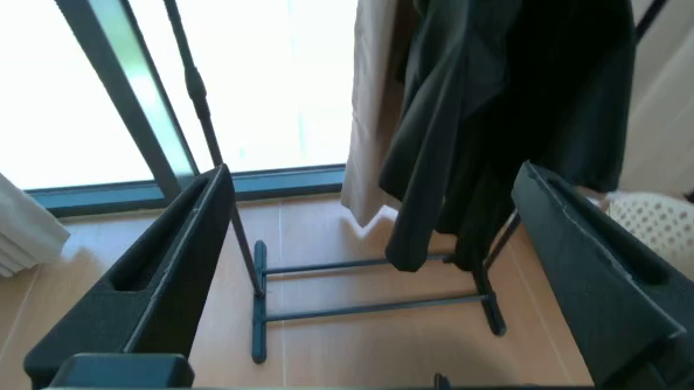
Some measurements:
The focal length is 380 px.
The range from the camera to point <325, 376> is 110.1 centimeters.
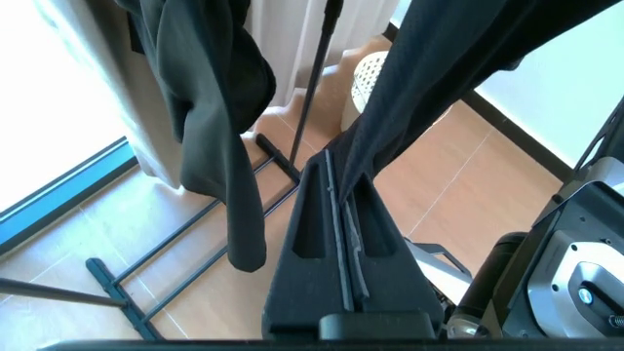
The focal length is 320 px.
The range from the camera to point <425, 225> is 139.5 centimeters.
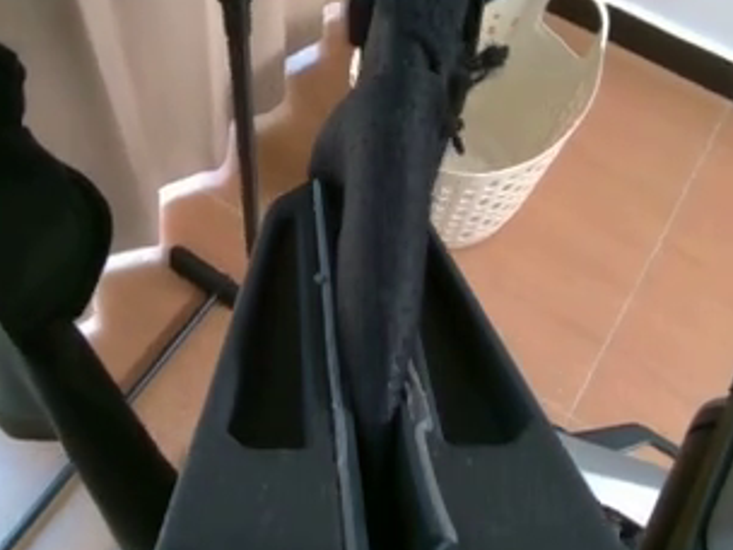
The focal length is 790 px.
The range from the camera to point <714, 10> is 164.9 centimeters.
